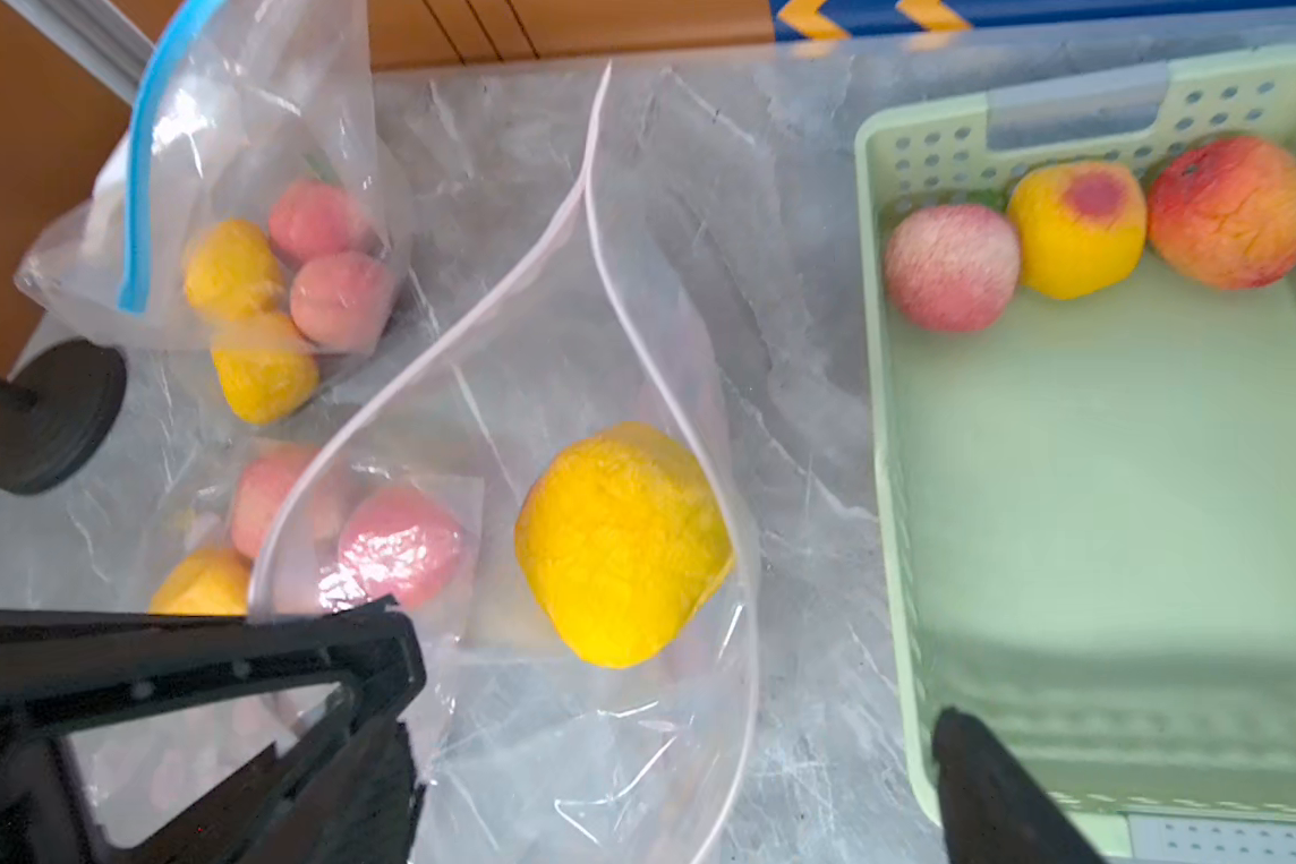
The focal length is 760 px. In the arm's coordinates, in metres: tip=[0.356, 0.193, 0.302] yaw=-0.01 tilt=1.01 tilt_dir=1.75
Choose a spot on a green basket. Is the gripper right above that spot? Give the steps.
Green basket: pixel (1242, 569)
Spot straight below the gripper: (859, 789)
Gap right in the image ≈ 0.171 m
Gap up in the image ≈ 0.079 m
Image right, in the arm's axes = (cos(yaw), sin(yaw)) = (cos(-0.01), sin(-0.01)) = (1.000, -0.010)
Image up, in the arm's axes = (-sin(yaw), cos(yaw)) = (0.010, 1.000)
Move = gap right × image right + gap up × image up = 0.171 × (1.000, -0.010) + 0.079 × (0.010, 1.000) = (0.172, 0.077) m
New position = tip + move = (0.356, 0.193) + (0.172, 0.077) = (0.528, 0.270) m
Length of the move = √(0.172² + 0.077²) = 0.188 m
Lined up (within 0.02 m)? 0.188 ≥ 0.02, so no
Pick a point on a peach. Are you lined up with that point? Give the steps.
Peach: pixel (1227, 200)
Spot straight below the gripper: (859, 789)
Gap right in the image ≈ 0.193 m
Gap up in the image ≈ 0.218 m
Image right, in the arm's axes = (cos(yaw), sin(yaw)) = (cos(-0.01), sin(-0.01)) = (1.000, -0.010)
Image up, in the arm's axes = (-sin(yaw), cos(yaw)) = (0.010, 1.000)
Move = gap right × image right + gap up × image up = 0.193 × (1.000, -0.010) + 0.218 × (0.010, 1.000) = (0.195, 0.216) m
New position = tip + move = (0.356, 0.193) + (0.195, 0.216) = (0.551, 0.409) m
Length of the move = √(0.195² + 0.216²) = 0.291 m
Lined up (within 0.02 m)? 0.291 ≥ 0.02, so no
